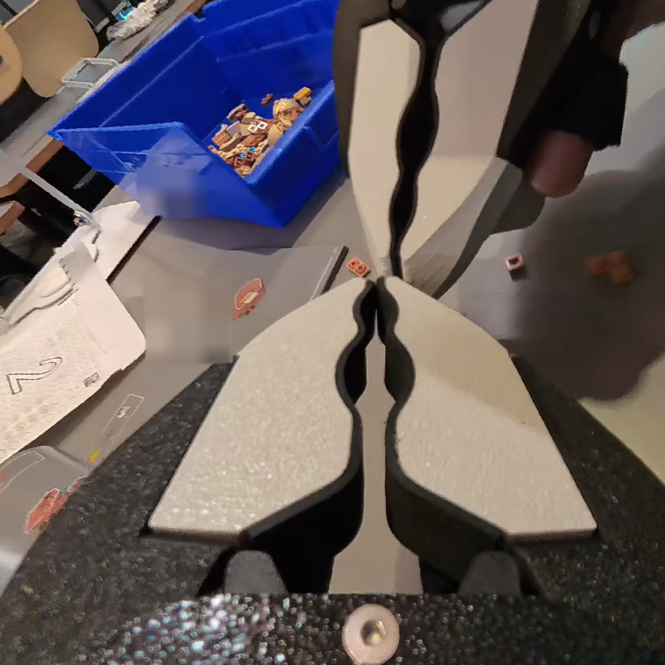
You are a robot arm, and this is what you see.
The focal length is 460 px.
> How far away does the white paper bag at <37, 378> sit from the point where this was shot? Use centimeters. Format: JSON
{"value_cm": 39.2}
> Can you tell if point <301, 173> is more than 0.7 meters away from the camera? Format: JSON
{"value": false}
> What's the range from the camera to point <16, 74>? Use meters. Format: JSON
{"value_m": 0.498}
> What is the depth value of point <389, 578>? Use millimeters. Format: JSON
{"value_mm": 173}
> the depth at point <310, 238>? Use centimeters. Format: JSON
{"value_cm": 32.9}
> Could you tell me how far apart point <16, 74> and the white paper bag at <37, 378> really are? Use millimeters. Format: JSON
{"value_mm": 328}
